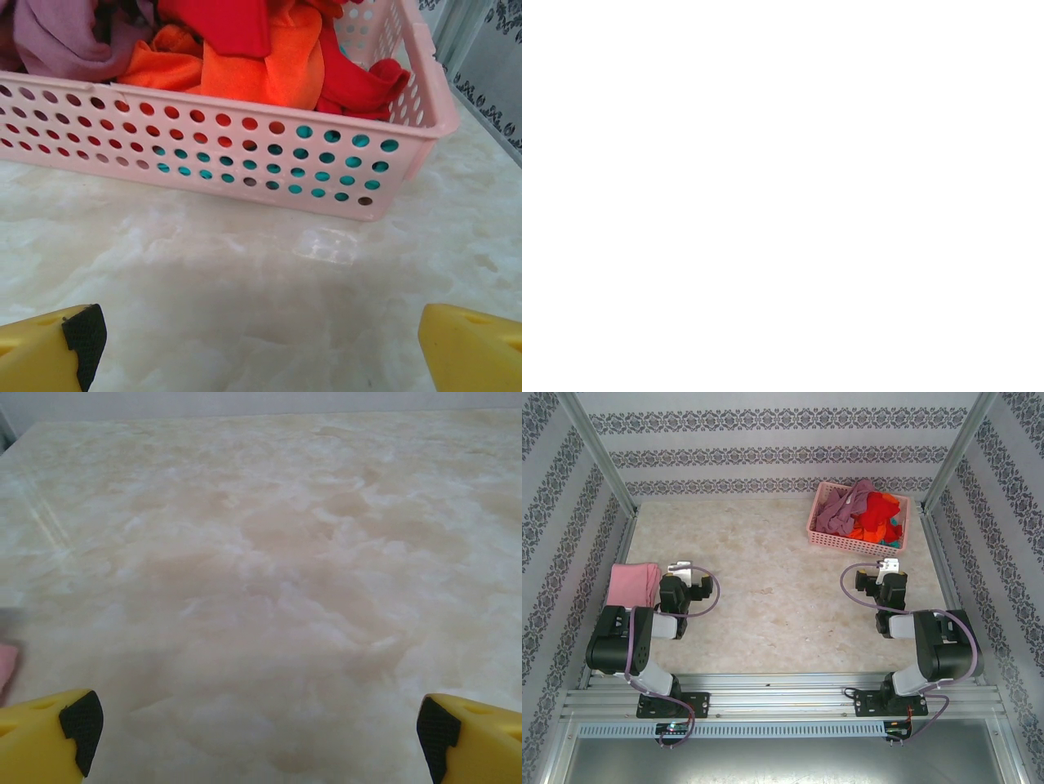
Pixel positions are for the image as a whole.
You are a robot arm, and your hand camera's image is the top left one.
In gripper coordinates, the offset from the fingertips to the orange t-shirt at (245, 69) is 0.010 m to the left, 0.059 m up and 0.138 m forward.
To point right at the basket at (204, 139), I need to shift 0.034 m to the left and 0.021 m up.
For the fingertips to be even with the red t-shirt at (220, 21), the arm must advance 0.142 m.
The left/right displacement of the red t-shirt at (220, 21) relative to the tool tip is 0.023 m to the left.
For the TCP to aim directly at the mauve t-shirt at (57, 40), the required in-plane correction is 0.109 m to the left and 0.075 m up.
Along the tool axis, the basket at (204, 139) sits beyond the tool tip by 0.119 m.
